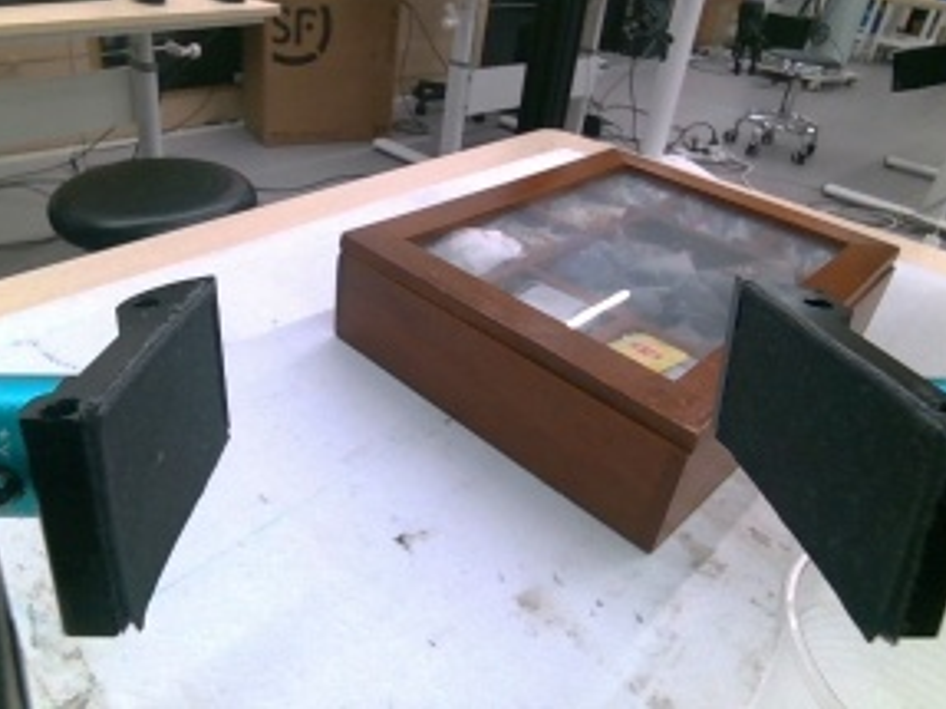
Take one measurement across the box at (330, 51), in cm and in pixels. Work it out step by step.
Actual size ≈ 53.7 cm
Edge pixels: (245, 46), (393, 56)
Apparent size = √((393 − 245)² + (56 − 46)²) = 148 px
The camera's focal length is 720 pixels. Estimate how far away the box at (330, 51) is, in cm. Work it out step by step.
Distance from the camera = focal length × actual size ÷ apparent size = 720 × 53.7 ÷ 148 = 261.2 cm
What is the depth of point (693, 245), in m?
0.409
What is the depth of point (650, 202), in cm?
46.4
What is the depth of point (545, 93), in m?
1.555
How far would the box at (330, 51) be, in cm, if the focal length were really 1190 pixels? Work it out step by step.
Distance from the camera = focal length × actual size ÷ apparent size = 1190 × 53.7 ÷ 148 = 431.8 cm
